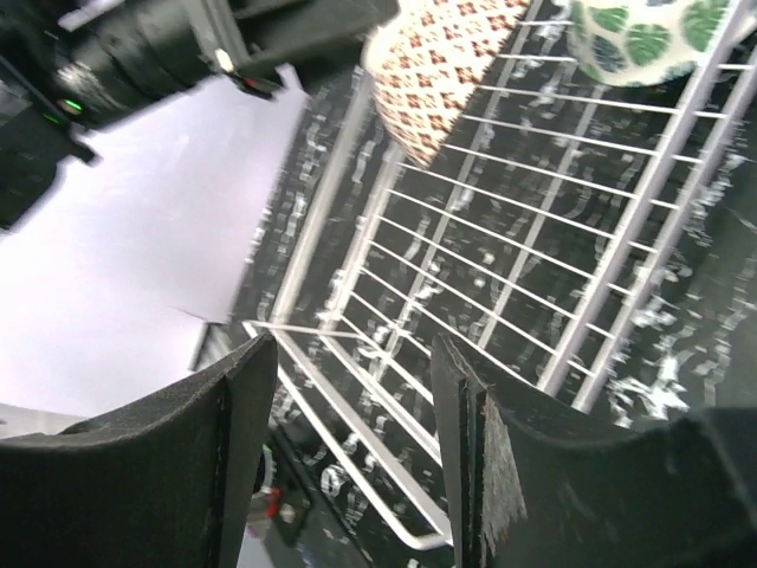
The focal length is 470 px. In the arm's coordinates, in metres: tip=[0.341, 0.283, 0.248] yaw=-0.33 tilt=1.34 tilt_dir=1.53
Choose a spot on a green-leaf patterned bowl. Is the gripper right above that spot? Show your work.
Green-leaf patterned bowl: pixel (627, 42)
Where the gripper would land: (595, 383)
Gap right in the picture ≈ 0.058 m
Gap up in the picture ≈ 0.185 m
Picture right, in the arm's axes = (cos(yaw), sin(yaw)) = (cos(-0.33), sin(-0.33)) = (0.946, -0.324)
Picture up, in the arm's axes = (-sin(yaw), cos(yaw)) = (0.324, 0.946)
Move = gap right × picture right + gap up × picture up = 0.058 × (0.946, -0.324) + 0.185 × (0.324, 0.946) = (0.115, 0.156) m
Goal = tip + move = (0.341, 0.283) + (0.115, 0.156) = (0.456, 0.439) m
Length of the move = √(0.115² + 0.156²) = 0.194 m
Lined up (within 0.02 m)? 0.194 ≥ 0.02, so no
